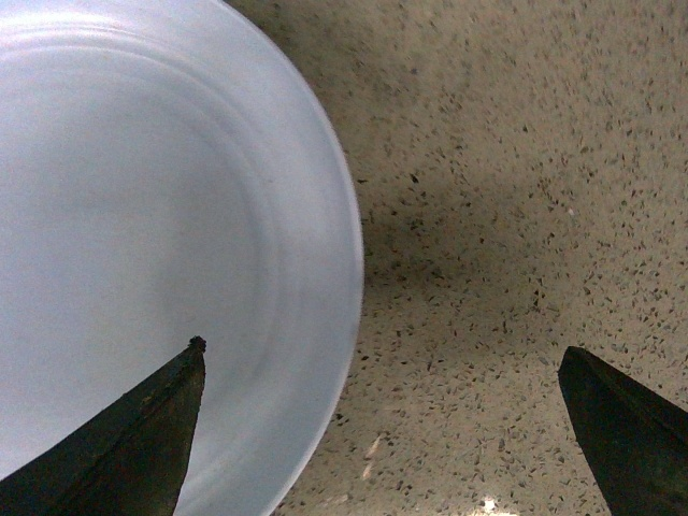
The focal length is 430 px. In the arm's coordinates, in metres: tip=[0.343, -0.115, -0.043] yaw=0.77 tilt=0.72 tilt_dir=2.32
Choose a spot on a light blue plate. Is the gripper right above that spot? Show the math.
Light blue plate: at (162, 238)
Where the gripper would land: (362, 355)
Error right in the picture ≈ -0.068 m
Error up in the picture ≈ 0.038 m
Picture right, in the arm's axes = (cos(yaw), sin(yaw)) = (cos(0.77), sin(0.77)) = (0.718, 0.696)
Picture up, in the arm's axes = (-sin(yaw), cos(yaw)) = (-0.696, 0.718)
Move = error right × picture right + error up × picture up = -0.068 × (0.718, 0.696) + 0.038 × (-0.696, 0.718) = (-0.075, -0.020) m
Target = tip + move = (0.343, -0.115) + (-0.075, -0.020) = (0.268, -0.135) m
Distance to move = √((-0.075)² + (-0.020)²) = 0.078 m
Lined up (within 0.02 m)? 0.078 ≥ 0.02, so no
